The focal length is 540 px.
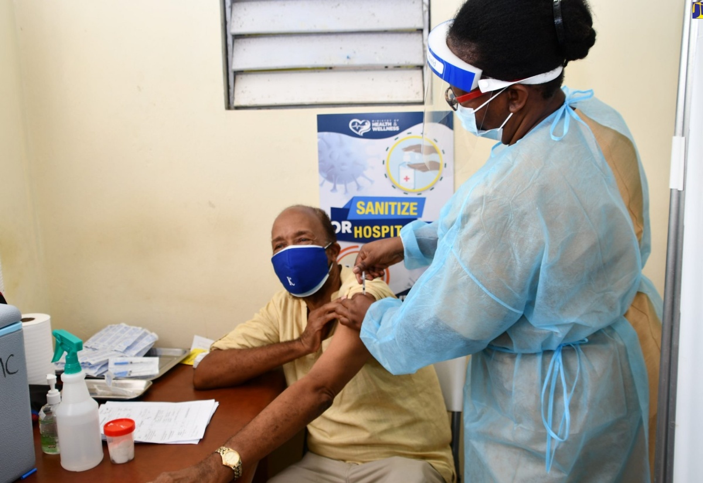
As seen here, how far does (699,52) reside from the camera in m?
0.75

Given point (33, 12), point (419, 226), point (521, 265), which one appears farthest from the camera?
point (33, 12)

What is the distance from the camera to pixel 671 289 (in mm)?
880

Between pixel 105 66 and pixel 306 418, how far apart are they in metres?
1.55

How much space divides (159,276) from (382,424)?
112cm

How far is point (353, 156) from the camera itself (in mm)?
2018

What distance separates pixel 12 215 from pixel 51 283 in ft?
1.09

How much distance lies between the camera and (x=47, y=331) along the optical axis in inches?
63.7

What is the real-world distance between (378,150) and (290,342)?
786mm

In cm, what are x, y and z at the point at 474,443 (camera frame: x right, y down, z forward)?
(28, 46, 121)

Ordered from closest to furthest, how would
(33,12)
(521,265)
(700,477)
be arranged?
(700,477), (521,265), (33,12)

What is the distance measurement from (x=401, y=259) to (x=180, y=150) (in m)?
1.00

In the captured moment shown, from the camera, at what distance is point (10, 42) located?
6.65ft

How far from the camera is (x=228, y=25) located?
6.59ft

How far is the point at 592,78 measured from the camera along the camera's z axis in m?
1.88

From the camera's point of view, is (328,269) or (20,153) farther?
(20,153)

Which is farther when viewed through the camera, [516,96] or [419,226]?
[419,226]

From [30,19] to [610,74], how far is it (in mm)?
2146

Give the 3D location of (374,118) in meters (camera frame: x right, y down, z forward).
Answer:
(0.08, -0.46, 1.99)

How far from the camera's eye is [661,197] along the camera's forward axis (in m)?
1.90

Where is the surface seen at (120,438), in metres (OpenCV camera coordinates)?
(-0.53, 0.45, 1.22)

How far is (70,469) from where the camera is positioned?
1.20 meters

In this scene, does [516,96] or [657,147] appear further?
[657,147]
